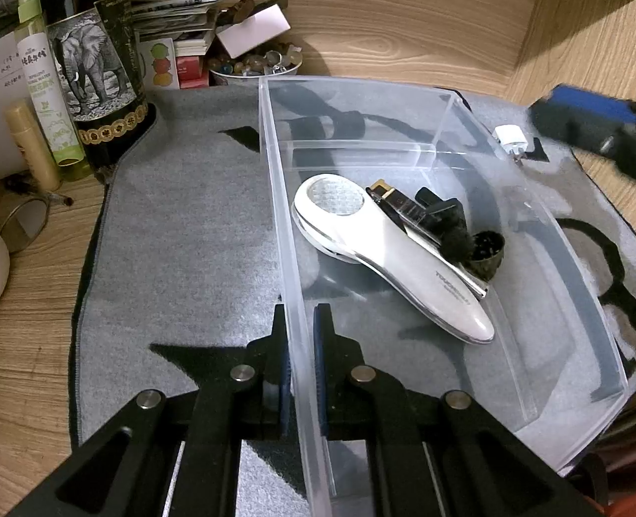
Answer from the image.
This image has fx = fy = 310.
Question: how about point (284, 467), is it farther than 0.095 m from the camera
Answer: yes

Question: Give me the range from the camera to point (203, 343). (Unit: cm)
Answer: 15.7 cm

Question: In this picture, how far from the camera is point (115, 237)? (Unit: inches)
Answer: 7.4 in

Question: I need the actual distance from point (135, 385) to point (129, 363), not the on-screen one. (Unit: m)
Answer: 0.014 m

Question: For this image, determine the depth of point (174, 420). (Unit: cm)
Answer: 6.4 cm

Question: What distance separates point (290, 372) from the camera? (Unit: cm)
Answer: 8.5 cm

